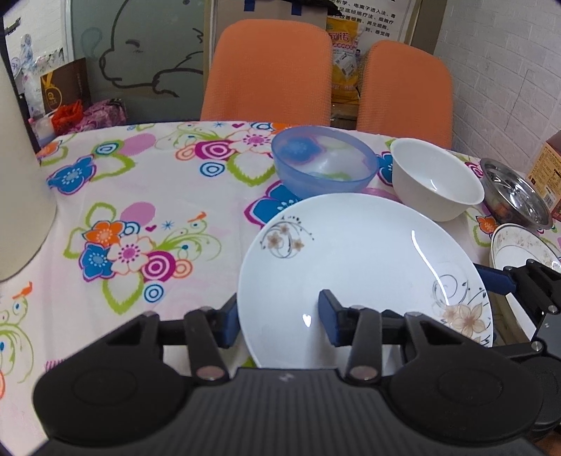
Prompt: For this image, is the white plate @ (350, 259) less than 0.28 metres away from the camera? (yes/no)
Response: yes

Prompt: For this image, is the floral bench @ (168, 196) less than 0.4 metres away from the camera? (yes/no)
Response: yes

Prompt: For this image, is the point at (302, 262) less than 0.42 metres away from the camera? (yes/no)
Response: yes

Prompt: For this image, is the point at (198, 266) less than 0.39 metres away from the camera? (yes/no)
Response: yes

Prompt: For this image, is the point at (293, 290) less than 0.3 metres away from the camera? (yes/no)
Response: yes

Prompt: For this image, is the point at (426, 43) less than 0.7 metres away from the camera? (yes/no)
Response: no

